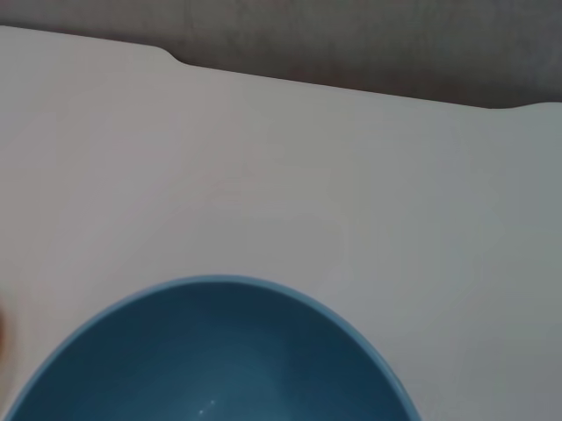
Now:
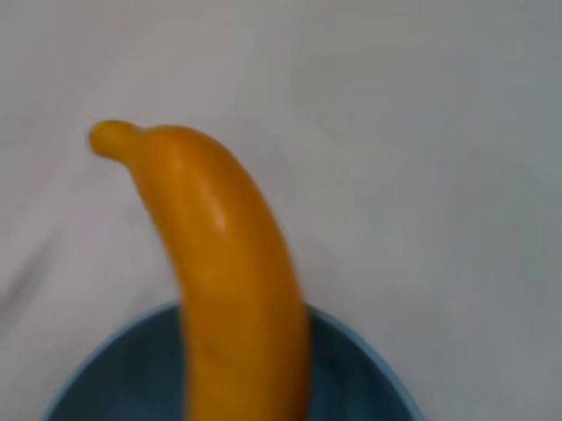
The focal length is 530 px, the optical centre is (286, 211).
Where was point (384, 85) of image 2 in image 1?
[230, 227]
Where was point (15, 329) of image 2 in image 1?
out of view
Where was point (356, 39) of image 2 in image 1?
[212, 191]
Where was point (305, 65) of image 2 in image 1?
[169, 207]
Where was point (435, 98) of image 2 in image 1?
[267, 239]
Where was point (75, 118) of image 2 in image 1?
out of view
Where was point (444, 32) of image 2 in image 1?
[278, 192]
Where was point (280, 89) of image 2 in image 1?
[147, 225]
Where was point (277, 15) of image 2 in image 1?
[150, 167]
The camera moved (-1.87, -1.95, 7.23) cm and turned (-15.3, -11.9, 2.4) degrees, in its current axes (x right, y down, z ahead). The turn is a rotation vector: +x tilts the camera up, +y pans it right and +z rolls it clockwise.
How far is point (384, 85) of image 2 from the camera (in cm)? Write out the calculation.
Same point in image 1: (230, 227)
Lens distortion: small
Corrected for the turn = (230, 227) rotated by (15.3, 11.9, -2.4) degrees = (339, 83)
Disparity in x = 339 − 384 = -45 px
Pixels from centre = 339 − 286 = 53 px
Depth = (focal length × move right − pixels from centre × move ahead) ÷ disparity = (530 × (-1.87) − 53 × 7.23) ÷ (-45) = (-991.1 − 383.19) ÷ (-45) = -1374.29 ÷ (-45) = 30.5 cm
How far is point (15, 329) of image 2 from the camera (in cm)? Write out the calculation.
Same point in image 1: out of view, so can't triangulate
Depth ≈ 32.6 cm
